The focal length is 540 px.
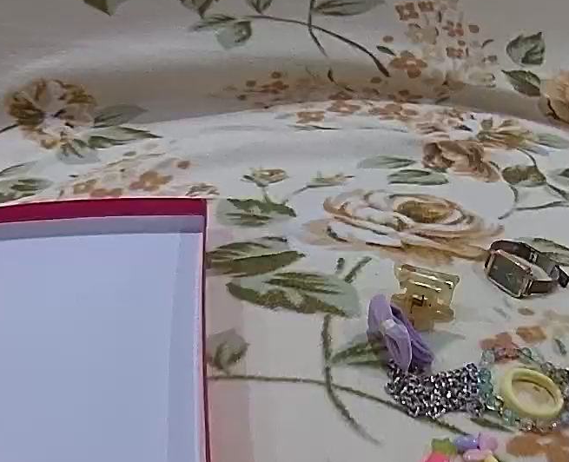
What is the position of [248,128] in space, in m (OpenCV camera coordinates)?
(-0.038, -0.111, 0.572)

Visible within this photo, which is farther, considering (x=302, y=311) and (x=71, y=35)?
(x=71, y=35)

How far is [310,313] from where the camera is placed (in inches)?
12.87

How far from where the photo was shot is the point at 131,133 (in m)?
0.57

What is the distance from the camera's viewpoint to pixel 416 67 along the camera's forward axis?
1.999ft

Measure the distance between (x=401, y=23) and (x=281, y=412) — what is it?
51.6cm

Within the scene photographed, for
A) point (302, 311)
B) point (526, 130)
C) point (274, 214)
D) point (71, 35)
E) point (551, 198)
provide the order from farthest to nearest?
1. point (526, 130)
2. point (71, 35)
3. point (551, 198)
4. point (274, 214)
5. point (302, 311)

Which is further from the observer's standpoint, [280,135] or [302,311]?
[280,135]

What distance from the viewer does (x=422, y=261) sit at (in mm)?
372

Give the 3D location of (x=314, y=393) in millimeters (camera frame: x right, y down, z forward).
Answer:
(15, 83, 265)

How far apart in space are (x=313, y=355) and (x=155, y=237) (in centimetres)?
17.5

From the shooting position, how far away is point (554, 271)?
0.37 metres

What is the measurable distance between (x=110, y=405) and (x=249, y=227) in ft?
0.65

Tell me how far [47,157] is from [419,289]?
41.6cm

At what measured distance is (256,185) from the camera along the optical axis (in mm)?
471

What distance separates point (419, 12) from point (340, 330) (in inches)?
18.35

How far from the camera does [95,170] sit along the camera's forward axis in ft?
1.70

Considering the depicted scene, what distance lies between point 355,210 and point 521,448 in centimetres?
24.3

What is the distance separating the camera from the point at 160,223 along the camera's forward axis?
0.41 m

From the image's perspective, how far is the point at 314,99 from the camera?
619 millimetres

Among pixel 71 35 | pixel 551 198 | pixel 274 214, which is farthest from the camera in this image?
pixel 71 35

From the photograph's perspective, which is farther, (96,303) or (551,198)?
(551,198)

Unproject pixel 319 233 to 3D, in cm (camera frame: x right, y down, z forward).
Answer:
(2.6, 0.2, 40.7)
